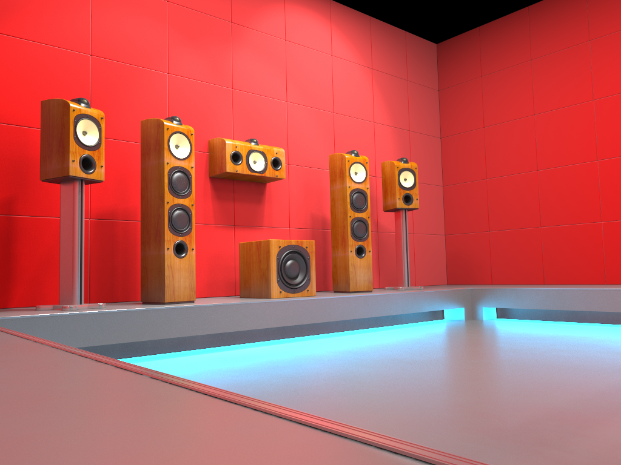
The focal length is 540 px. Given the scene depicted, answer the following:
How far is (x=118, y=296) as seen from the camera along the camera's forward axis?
3257mm

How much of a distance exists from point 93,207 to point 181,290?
0.80m

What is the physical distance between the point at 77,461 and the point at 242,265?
307 centimetres

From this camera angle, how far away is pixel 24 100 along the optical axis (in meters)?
3.00

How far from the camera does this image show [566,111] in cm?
455

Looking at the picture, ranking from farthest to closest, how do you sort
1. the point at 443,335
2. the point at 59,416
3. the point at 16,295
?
the point at 443,335, the point at 16,295, the point at 59,416

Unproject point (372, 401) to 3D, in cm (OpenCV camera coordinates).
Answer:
(19, 52, 165)

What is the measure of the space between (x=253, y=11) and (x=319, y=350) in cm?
268

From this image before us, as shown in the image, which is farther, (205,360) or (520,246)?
(520,246)

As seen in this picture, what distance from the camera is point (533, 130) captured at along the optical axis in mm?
4761

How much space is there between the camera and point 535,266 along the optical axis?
15.5ft

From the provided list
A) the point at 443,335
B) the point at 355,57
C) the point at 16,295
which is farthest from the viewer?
the point at 355,57

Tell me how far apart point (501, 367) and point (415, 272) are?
2.95 meters

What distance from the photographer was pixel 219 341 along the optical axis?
9.89 feet

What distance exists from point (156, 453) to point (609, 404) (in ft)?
4.96

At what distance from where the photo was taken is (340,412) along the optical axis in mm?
1524

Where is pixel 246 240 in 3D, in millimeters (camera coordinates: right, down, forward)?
(-462, 59, 3886)

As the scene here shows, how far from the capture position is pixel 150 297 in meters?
2.94

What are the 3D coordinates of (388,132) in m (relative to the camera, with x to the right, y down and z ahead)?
(0.72, -0.93, 5.00)

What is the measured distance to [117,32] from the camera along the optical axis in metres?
3.38

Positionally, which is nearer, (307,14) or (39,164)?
(39,164)

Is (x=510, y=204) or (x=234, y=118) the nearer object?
(x=234, y=118)

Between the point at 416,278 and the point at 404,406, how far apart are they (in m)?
3.60
